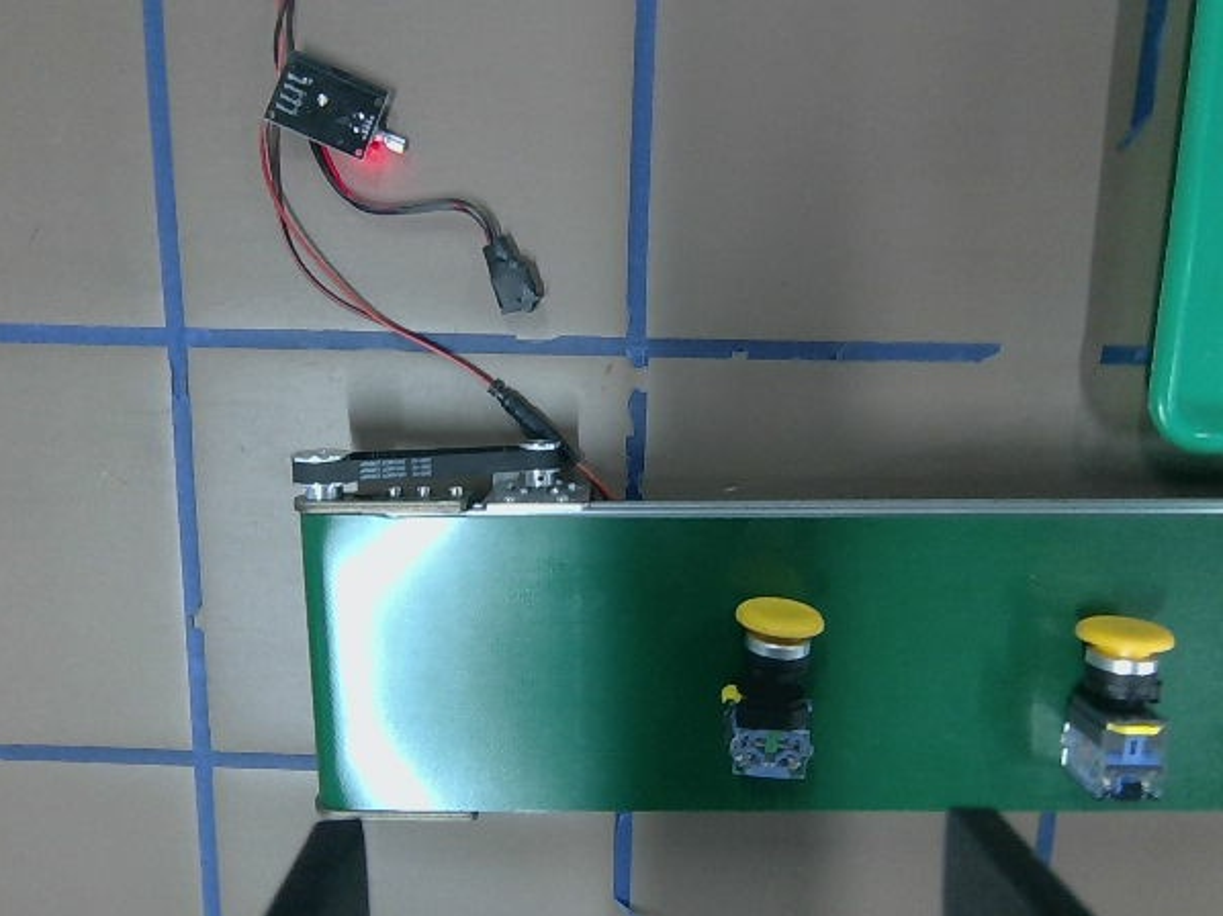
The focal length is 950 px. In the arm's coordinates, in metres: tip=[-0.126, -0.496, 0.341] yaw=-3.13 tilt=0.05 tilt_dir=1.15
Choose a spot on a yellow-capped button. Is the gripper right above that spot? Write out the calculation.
Yellow-capped button: pixel (1121, 638)
Where the gripper would land: (618, 523)
Error right in the picture ≈ 0.223 m
Error up in the picture ≈ -0.053 m
Picture right, in the arm's axes = (cos(yaw), sin(yaw)) = (cos(-3.13), sin(-3.13)) = (-1.000, -0.012)
Picture up, in the arm's axes = (-sin(yaw), cos(yaw)) = (0.012, -1.000)
Move = error right × picture right + error up × picture up = 0.223 × (-1.000, -0.012) + (-0.053) × (0.012, -1.000) = (-0.224, 0.050) m
Target = tip + move = (-0.126, -0.496) + (-0.224, 0.050) = (-0.350, -0.446) m
Distance to move = √((-0.224)² + 0.050²) = 0.230 m
Lined up (within 0.02 m)? 0.230 ≥ 0.02, so no
